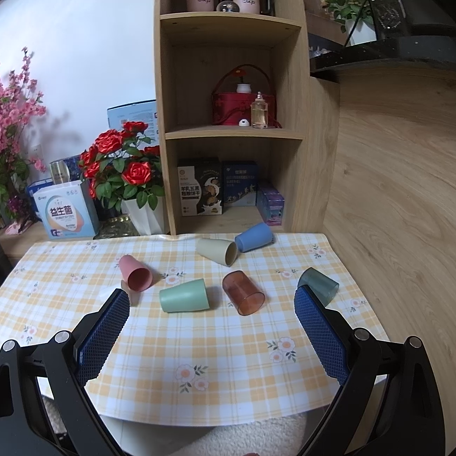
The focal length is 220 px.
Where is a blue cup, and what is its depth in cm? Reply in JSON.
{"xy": [254, 236], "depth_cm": 65.7}
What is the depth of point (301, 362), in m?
0.353
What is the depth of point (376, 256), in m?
0.437
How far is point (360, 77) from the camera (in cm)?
36.1
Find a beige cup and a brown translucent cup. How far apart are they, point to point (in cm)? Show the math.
Beige cup: pixel (218, 251), depth ≈ 59.7 cm
Brown translucent cup: pixel (243, 293), depth ≈ 45.0 cm
Offset in the image plane ≈ 9.3 cm
Depth offset = 59.7 - 45.0 = 14.7 cm
Total distance = √(offset in the image plane² + depth offset²) = √(9.3² + 14.7²) = 17.4 cm
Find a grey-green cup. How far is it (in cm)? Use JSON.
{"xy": [318, 285], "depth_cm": 46.2}
